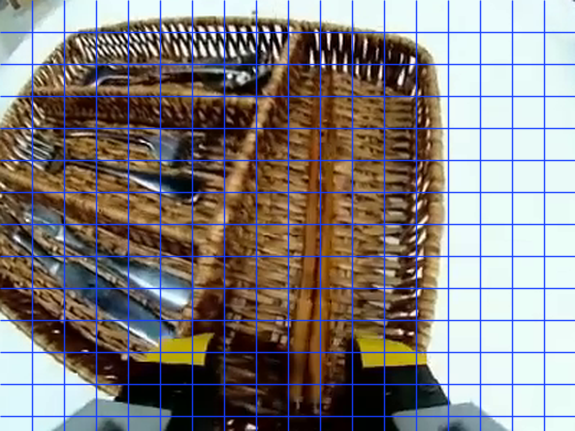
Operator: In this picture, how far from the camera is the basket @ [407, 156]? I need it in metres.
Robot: About 0.193 metres.
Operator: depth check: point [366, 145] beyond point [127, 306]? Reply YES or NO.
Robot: YES
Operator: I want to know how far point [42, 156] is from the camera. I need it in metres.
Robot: 0.209 metres.
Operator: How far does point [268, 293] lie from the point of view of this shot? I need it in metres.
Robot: The depth is 0.164 metres.
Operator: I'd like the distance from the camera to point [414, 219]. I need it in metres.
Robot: The camera is 0.163 metres from point [414, 219].
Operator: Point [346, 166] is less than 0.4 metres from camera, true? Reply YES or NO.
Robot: YES
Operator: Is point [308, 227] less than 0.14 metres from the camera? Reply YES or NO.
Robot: NO
